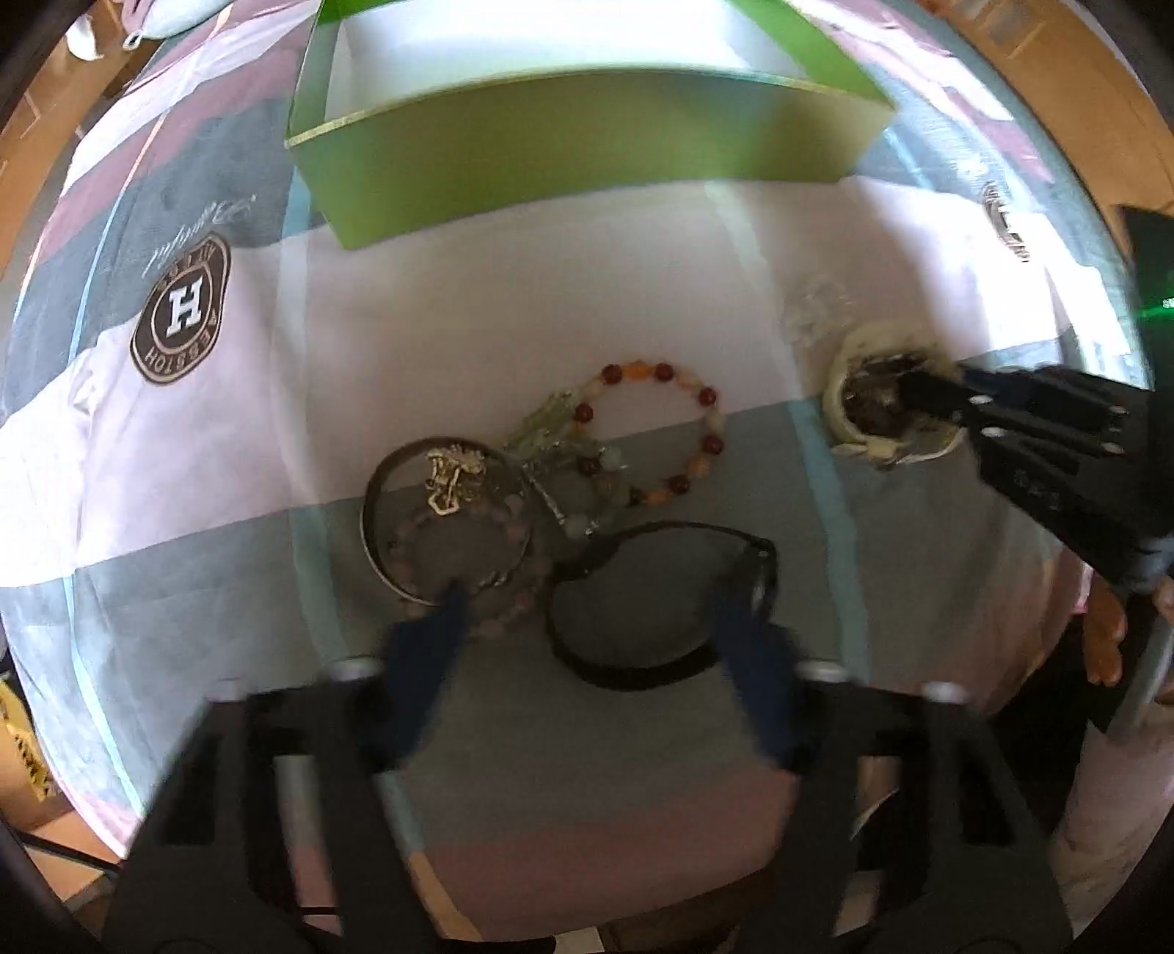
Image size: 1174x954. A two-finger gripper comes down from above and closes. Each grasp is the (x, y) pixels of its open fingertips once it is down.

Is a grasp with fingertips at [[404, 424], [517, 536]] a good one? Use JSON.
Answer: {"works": true}

